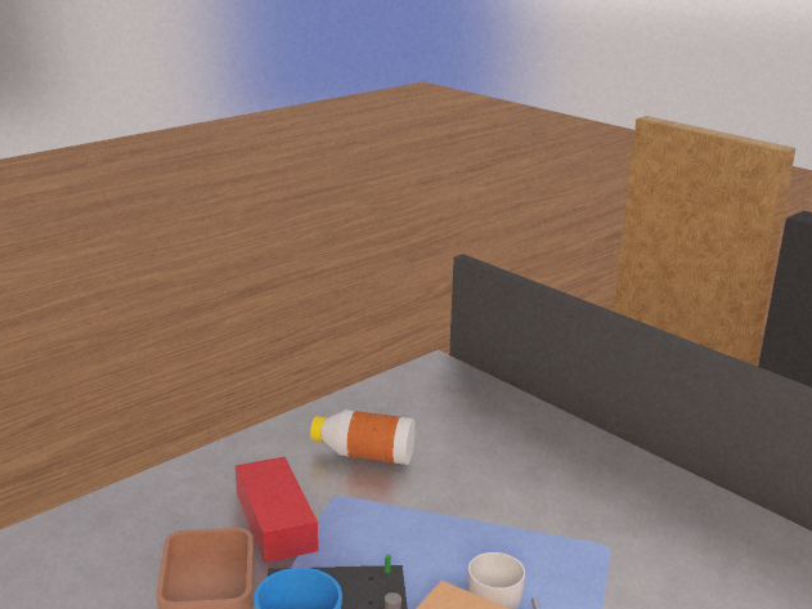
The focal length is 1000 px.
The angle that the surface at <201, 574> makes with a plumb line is 90°.
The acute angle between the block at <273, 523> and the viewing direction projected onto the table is 22°.
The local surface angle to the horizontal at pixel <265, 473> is 0°.
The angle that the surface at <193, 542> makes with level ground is 90°.
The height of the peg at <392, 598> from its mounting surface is 1.3 centimeters.
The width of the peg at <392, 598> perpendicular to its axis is 1.6 centimeters.
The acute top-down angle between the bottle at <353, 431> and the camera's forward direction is 79°.
